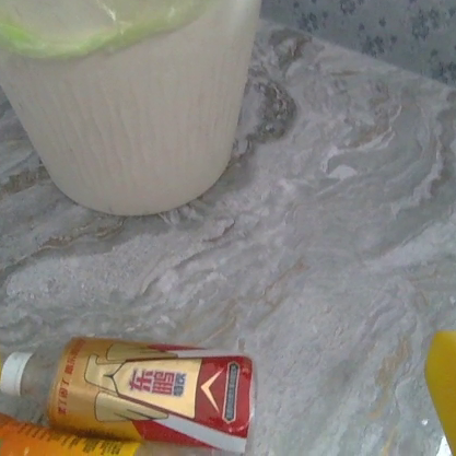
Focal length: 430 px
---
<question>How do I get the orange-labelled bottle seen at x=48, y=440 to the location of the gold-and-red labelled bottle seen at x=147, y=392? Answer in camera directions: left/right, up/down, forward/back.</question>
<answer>Right by 64 millimetres / up by 30 millimetres / forward by 5 millimetres</answer>
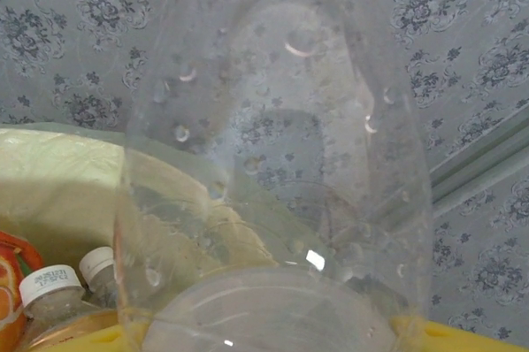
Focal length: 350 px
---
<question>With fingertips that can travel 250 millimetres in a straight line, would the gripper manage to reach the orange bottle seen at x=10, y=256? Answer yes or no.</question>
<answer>Yes</answer>
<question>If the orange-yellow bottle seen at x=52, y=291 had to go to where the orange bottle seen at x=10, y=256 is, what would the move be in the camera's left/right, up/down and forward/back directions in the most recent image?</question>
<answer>Left by 28 millimetres / up by 20 millimetres / forward by 4 millimetres</answer>
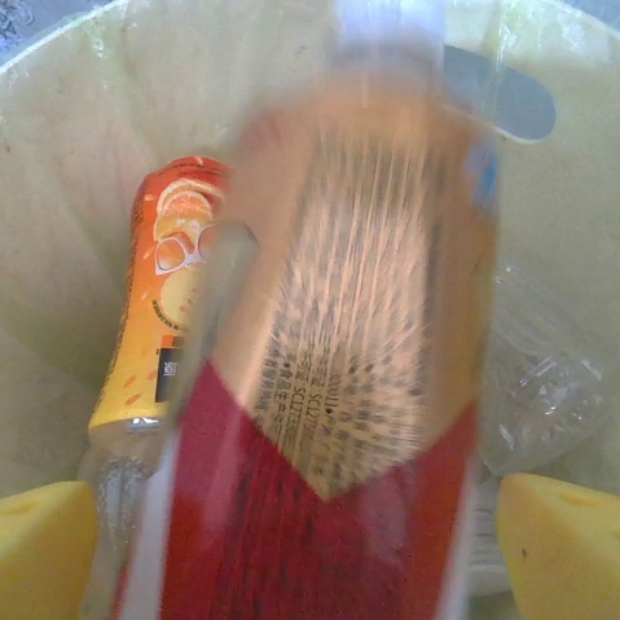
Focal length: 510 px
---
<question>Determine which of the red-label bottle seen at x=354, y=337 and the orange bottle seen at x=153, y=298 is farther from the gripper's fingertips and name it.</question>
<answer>The orange bottle</answer>
